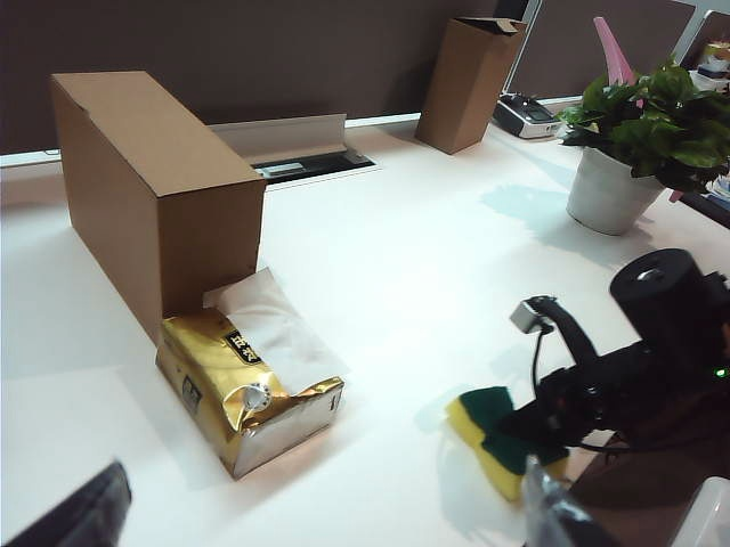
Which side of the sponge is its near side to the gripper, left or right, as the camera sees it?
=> Left
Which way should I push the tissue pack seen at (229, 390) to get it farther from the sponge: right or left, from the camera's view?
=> Left
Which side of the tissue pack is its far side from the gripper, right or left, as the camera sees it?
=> Left
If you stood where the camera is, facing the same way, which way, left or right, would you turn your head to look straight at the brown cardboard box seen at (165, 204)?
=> Left
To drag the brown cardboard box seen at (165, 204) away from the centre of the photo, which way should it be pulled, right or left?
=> Left
